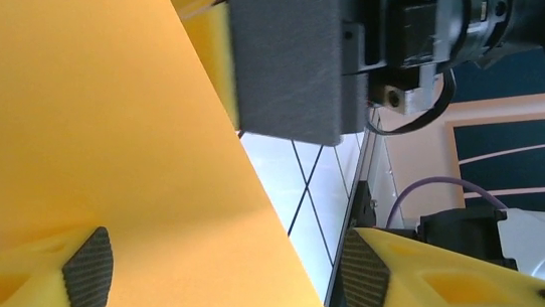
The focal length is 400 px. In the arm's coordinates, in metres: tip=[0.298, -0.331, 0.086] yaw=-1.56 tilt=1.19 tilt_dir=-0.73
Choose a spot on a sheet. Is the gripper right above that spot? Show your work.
Sheet: at (52, 58)
Where the gripper would land: (182, 244)
Gap right in the picture ≈ -0.038 m
Gap up in the picture ≈ 0.038 m
Picture right, in the arm's axes = (cos(yaw), sin(yaw)) = (cos(-1.56), sin(-1.56)) = (0.011, -1.000)
Picture up, in the arm's axes = (-sin(yaw), cos(yaw)) = (1.000, 0.011)
Move = gap right × picture right + gap up × picture up = -0.038 × (0.011, -1.000) + 0.038 × (1.000, 0.011) = (0.038, 0.038) m
New position = tip + move = (0.298, -0.331) + (0.038, 0.038) = (0.336, -0.293) m
Distance to move = √(0.038² + 0.038²) = 0.054 m
Lined up (within 0.02 m)? 0.054 ≥ 0.02, so no
